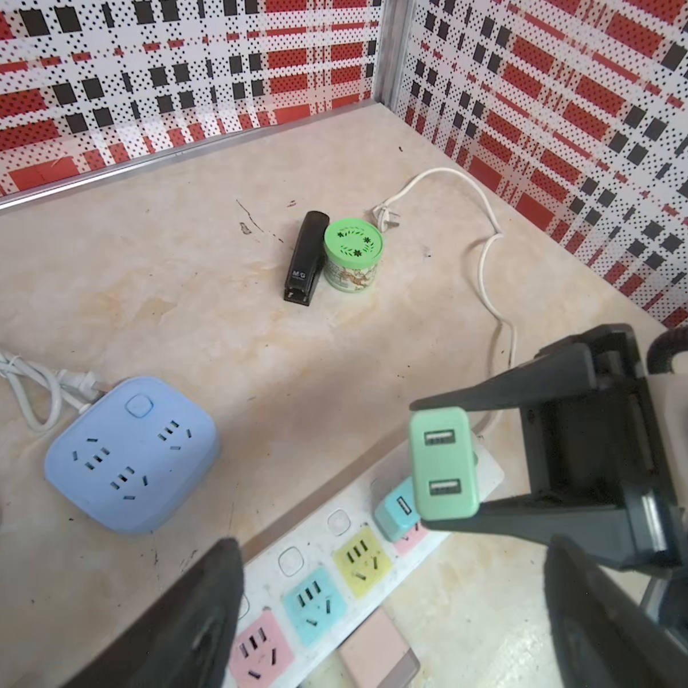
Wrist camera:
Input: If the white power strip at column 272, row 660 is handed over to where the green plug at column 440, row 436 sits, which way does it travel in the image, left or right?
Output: right
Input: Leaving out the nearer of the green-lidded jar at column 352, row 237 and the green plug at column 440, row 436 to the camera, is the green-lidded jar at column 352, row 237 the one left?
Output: yes
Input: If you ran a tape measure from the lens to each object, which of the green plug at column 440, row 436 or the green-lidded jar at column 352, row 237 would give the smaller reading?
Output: the green plug
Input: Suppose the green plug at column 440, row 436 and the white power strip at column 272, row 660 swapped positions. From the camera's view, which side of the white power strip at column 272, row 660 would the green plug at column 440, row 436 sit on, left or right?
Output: left
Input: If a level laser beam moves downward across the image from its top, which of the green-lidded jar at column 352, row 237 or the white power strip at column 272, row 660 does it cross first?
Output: the green-lidded jar
